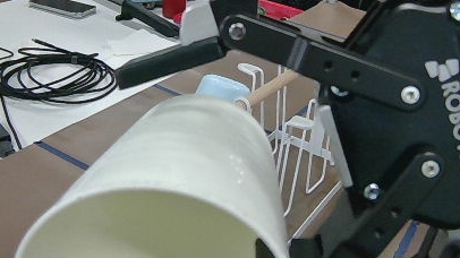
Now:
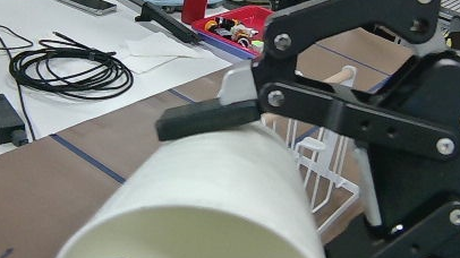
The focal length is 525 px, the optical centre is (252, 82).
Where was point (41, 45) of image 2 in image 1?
[21, 54]
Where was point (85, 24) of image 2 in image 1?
[65, 28]
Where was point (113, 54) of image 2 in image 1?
[96, 56]
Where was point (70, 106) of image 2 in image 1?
[55, 112]
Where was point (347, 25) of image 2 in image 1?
moved
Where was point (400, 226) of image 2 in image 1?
[373, 186]
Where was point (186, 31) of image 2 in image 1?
[168, 25]
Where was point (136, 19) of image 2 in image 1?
[117, 19]
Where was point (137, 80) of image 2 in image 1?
hidden
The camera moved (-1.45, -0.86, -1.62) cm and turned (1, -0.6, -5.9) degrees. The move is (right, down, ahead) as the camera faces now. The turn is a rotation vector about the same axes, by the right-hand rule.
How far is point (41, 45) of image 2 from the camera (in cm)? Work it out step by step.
In image 1: (21, 54)
Lens distortion: small
Without the rotation = (21, 54) rotated by (-1, 0.6, 5.9) degrees = (31, 40)
Parallax in x = 31 − 41 = -10 px
Pixels from centre = 31 − 252 = -221 px
Depth = (focal length × move right − pixels from centre × move ahead) ÷ parallax = (525 × (-1.45) − (-221) × (-1.62)) ÷ (-10) = (-761.25 − 358.02) ÷ (-10) = -1119.27 ÷ (-10) = 111.9 cm
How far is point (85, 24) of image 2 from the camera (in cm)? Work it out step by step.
In image 1: (65, 28)
Lens distortion: small
Without the rotation = (65, 28) rotated by (-1, 0.6, 5.9) degrees = (78, 19)
Parallax in x = 78 − 85 = -7 px, too small to triangulate
Estimated depth ≈ 128.7 cm
